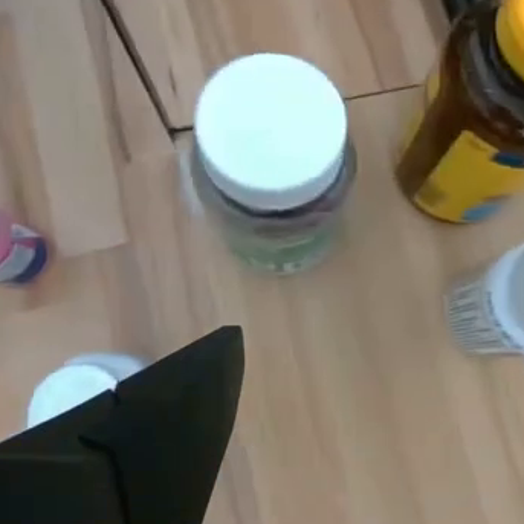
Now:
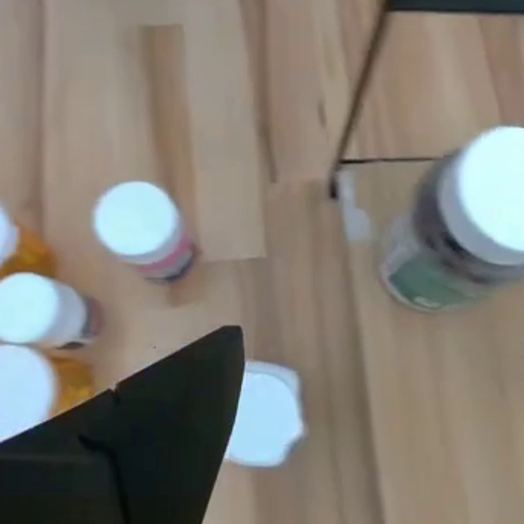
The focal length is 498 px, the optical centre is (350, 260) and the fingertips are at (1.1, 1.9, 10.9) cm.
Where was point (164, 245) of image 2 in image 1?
out of view
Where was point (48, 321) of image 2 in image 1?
out of view
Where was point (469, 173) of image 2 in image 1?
[203, 117]
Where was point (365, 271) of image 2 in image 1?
[211, 242]
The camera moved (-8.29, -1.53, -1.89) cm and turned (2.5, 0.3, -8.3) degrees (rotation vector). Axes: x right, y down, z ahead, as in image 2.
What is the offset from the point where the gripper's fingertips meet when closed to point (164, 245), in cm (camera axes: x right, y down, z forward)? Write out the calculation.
Match in image 1: out of view, so can't triangulate
Estimated depth ≈ 24.4 cm
Right of the camera = (x − centre x) × depth ÷ focal length = (164 − 350) × 24.4 ÷ 498 = -9.1 cm
Down from the camera = (y − centre y) × depth ÷ focal length = (245 − 260) × 24.4 ÷ 498 = -0.7 cm
Offset = (right, down, depth) − fingertips = (-9.1, -0.7, 24.4) − (1.1, 1.9, 10.9) = (-10.2, -2.6, 13.5) cm
Between the fingers? no
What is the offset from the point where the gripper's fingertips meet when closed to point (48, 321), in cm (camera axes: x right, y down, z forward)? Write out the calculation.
Match in image 1: out of view, so can't triangulate
Estimated depth ≈ 23.4 cm
Right of the camera ≈ -14.4 cm
Down from the camera ≈ 2.9 cm
Offset = (right, down, depth) − fingertips = (-14.4, 2.9, 23.4) − (1.1, 1.9, 10.9) = (-15.5, 1.0, 12.5) cm
Between the fingers? no
